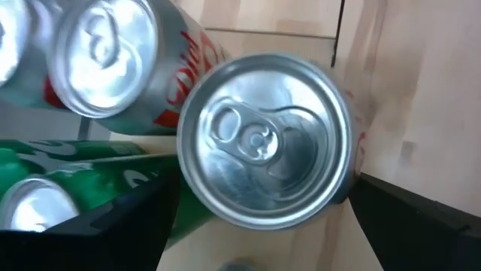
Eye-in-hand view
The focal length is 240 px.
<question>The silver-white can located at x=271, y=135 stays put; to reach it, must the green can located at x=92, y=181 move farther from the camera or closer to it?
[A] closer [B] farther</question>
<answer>A</answer>
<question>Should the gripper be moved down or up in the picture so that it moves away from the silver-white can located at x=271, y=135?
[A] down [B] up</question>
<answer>A</answer>
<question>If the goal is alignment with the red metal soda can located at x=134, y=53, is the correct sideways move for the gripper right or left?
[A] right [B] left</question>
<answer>B</answer>
